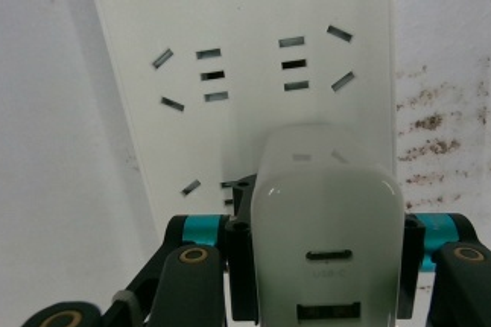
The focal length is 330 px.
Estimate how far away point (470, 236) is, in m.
0.08
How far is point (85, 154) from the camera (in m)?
0.14
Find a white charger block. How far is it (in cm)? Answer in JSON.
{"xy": [327, 201], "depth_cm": 6.3}
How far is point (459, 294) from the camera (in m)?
0.06
